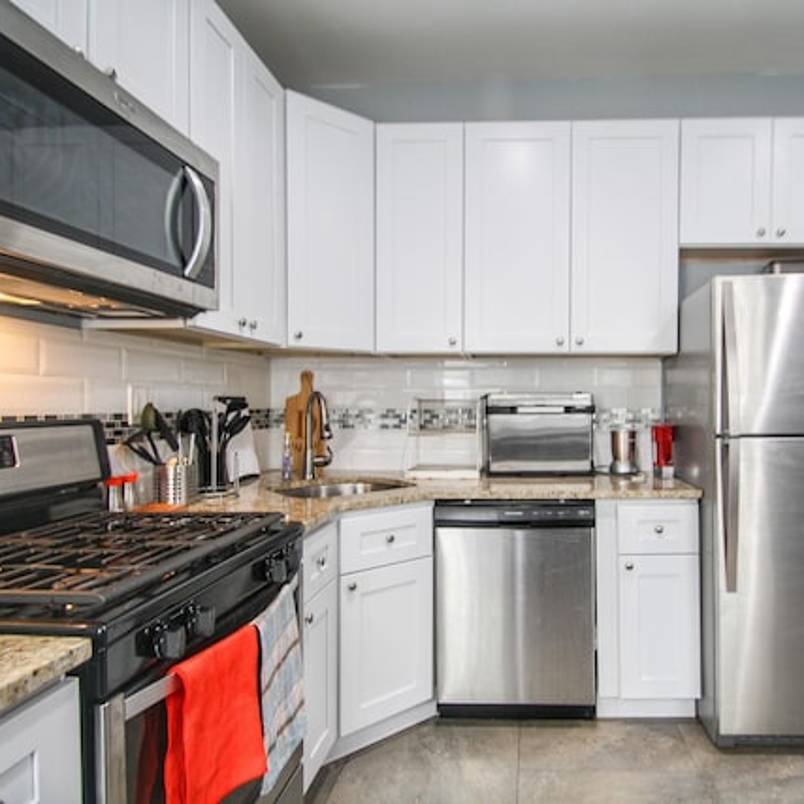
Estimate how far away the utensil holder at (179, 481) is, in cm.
175.7
